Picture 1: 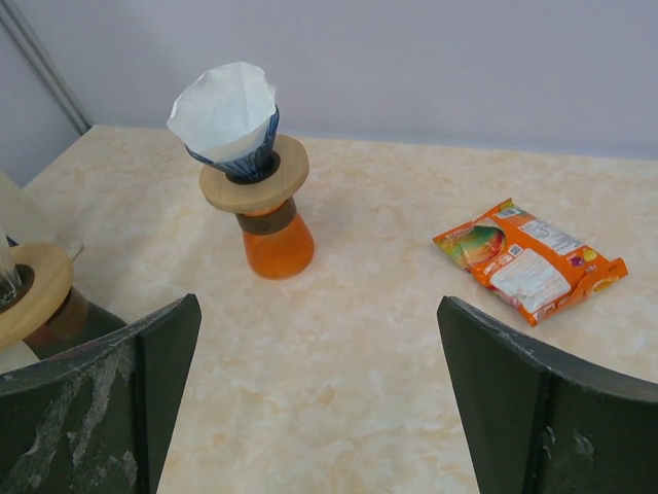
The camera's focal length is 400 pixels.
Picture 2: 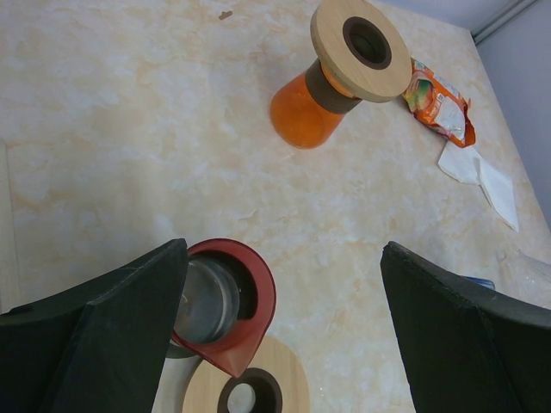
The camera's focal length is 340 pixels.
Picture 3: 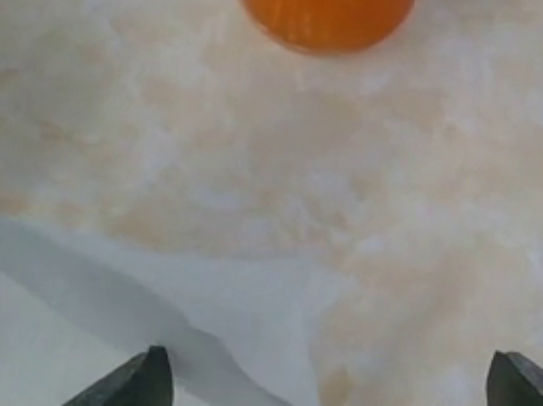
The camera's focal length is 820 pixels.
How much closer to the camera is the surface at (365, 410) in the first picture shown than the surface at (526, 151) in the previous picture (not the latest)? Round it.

36 cm

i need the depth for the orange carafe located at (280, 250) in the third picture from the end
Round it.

48 cm

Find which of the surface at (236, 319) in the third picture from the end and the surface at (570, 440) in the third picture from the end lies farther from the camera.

the surface at (236, 319) in the third picture from the end

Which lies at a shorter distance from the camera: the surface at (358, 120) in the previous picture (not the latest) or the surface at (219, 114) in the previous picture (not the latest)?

the surface at (219, 114) in the previous picture (not the latest)

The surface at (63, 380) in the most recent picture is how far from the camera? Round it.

17 cm

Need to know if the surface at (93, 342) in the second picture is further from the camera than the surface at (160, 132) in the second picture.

no

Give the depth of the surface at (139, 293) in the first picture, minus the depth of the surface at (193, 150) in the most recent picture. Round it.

15 cm

